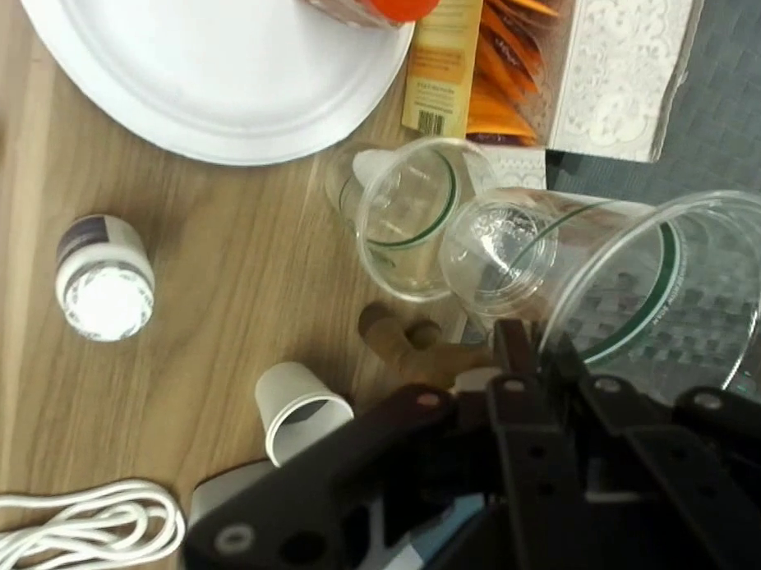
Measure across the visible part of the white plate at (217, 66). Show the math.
Real span ≈ 18.9 cm
Edge pixels: (65, 71), (397, 71)
Span in pixels = 397 - 65 = 332 px
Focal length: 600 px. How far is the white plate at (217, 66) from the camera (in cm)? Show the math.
Depth = focal length · real span / span in pixels = 600 · 18.9 / 332 = 34.2 cm
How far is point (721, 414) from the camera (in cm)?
11.5
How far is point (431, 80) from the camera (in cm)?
38.9
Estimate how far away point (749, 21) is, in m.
0.590
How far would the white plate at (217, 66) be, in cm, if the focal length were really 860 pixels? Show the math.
Depth = focal length · real span / span in pixels = 860 · 18.9 / 332 = 49.0 cm
